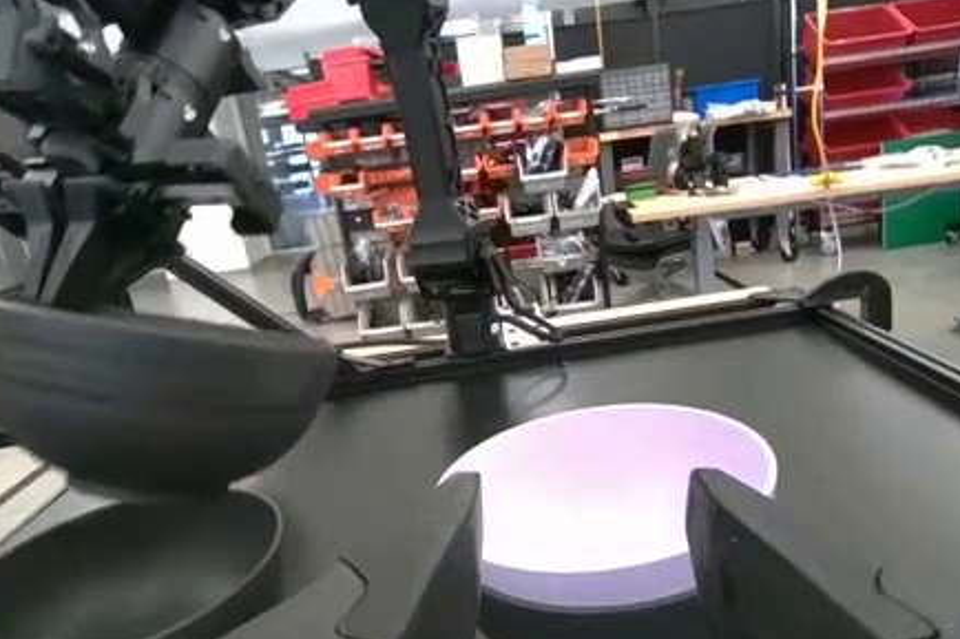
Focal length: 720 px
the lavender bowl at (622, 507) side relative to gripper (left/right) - right
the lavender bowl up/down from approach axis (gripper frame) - down by 0.14 m
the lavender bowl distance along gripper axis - 0.22 m
